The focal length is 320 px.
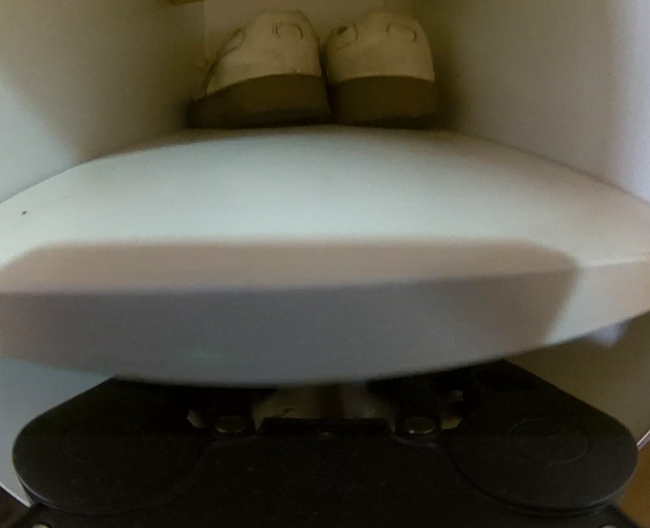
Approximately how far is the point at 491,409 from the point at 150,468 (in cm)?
7.0

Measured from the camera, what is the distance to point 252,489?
0.042m

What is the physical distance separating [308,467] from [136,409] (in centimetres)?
3.9

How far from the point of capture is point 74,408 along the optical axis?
0.049m

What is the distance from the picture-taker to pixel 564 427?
4.8 cm

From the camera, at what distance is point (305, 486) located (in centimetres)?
4.3

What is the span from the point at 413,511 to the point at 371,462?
0.013 meters

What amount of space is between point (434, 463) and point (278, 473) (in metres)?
0.028

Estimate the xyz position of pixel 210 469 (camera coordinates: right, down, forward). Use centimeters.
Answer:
(-2.0, 3.6, 4.5)

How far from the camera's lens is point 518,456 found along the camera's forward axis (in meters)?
0.044

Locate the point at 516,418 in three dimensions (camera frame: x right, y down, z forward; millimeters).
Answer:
(41, 34, 54)

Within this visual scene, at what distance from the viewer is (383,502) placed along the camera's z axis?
4.0cm

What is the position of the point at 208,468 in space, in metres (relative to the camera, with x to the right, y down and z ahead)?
(-0.021, 0.036, 0.045)

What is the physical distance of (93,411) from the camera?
0.051m

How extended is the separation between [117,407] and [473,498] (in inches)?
2.87

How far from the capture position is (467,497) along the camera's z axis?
3.8 centimetres

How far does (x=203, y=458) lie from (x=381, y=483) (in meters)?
0.032

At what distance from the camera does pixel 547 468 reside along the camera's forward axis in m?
0.038
